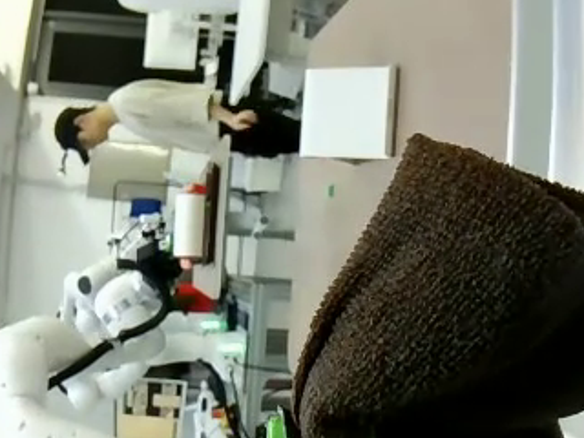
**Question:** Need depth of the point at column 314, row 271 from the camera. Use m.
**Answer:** approx. 1.06 m

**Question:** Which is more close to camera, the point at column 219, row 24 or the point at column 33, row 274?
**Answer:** the point at column 219, row 24

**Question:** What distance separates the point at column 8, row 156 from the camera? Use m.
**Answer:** approx. 5.11 m

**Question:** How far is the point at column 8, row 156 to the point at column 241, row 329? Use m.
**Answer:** approx. 3.51 m

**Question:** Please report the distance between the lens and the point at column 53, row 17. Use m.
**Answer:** approx. 5.35 m

